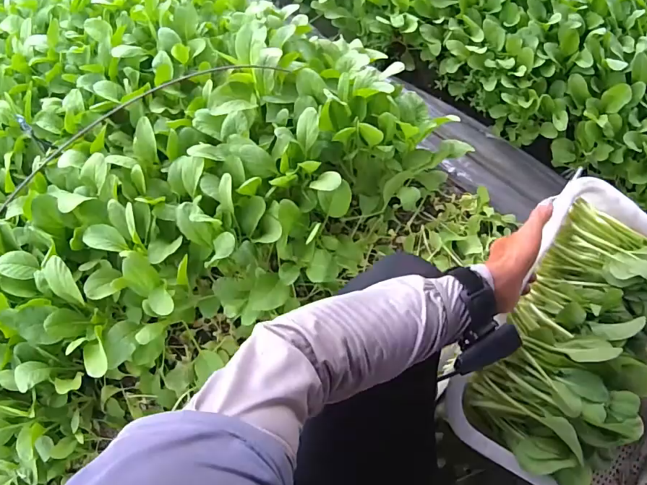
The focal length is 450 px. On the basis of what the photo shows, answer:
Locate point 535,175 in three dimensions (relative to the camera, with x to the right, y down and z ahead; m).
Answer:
(0.569, -0.168, 1.088)

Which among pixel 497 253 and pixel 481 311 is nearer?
pixel 481 311

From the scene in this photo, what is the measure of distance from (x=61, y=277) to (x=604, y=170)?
1209 millimetres

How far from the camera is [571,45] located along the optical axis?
91.7 cm

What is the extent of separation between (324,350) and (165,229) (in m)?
0.466

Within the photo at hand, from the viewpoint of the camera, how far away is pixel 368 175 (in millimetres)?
850

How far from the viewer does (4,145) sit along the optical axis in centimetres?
82.6

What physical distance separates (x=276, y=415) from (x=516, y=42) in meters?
1.042

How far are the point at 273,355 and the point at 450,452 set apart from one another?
624 mm

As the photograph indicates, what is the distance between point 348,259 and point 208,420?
60.8 centimetres

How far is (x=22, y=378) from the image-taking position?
610 mm

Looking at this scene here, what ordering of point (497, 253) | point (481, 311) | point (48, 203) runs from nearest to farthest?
1. point (481, 311)
2. point (497, 253)
3. point (48, 203)

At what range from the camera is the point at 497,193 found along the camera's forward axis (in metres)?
1.110

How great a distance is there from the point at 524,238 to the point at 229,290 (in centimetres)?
49.3

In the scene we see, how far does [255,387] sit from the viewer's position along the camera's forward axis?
1.010 feet

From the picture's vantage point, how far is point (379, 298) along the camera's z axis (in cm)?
41.2

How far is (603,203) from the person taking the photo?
0.603m

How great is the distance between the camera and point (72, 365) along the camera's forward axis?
71.5 cm

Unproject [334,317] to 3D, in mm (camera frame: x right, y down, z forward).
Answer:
(9, 67, 391)

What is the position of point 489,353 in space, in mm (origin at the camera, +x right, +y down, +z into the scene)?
(168, 118, 426)

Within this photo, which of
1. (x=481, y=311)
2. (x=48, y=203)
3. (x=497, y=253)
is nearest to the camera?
(x=481, y=311)

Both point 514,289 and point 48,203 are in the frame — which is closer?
point 514,289

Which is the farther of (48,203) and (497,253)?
(48,203)
